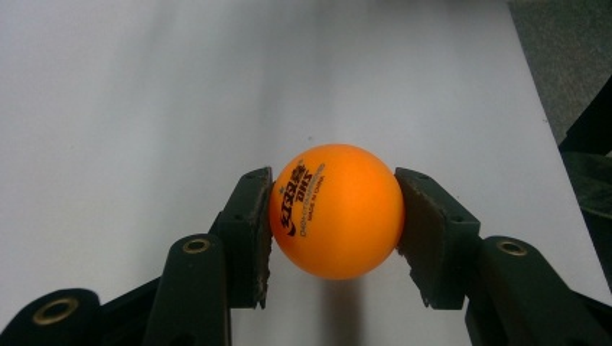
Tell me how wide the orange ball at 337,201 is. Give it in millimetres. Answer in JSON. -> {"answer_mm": 33}
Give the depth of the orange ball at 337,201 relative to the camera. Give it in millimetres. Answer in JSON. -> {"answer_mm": 68}
